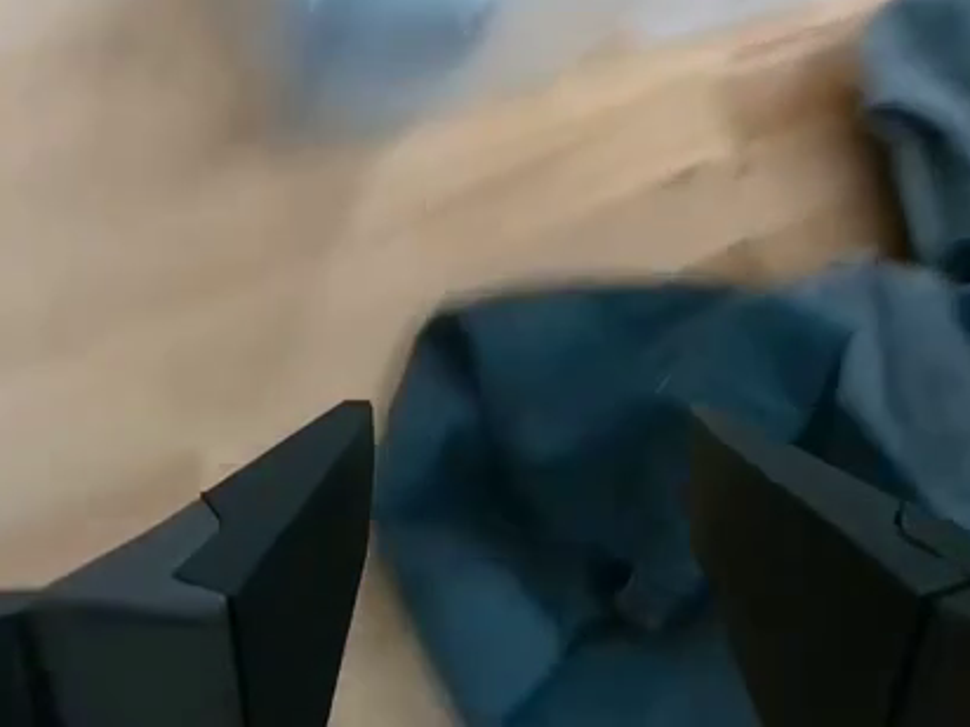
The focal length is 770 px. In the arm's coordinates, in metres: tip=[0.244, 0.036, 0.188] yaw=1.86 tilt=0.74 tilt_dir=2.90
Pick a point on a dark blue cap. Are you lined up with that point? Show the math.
Dark blue cap: at (582, 445)
Where the gripper would land, going straight down: (278, 492)
Error right in the image ~ 0.089 m
Error up in the image ~ 0.014 m
Image right, in the arm's axes = (cos(yaw), sin(yaw)) = (cos(1.86), sin(1.86)) = (-0.285, 0.958)
Image up, in the arm's axes = (-sin(yaw), cos(yaw)) = (-0.958, -0.285)
Move = error right * image right + error up * image up = 0.089 * (-0.285, 0.958) + 0.014 * (-0.958, -0.285) = (-0.039, 0.081) m
Goal = tip + move = (0.244, 0.036) + (-0.039, 0.081) = (0.205, 0.117) m
Length of the move = sqrt((-0.039)**2 + 0.081**2) = 0.090 m
Lined up (within 0.02 m)? 0.090 >= 0.02, so no
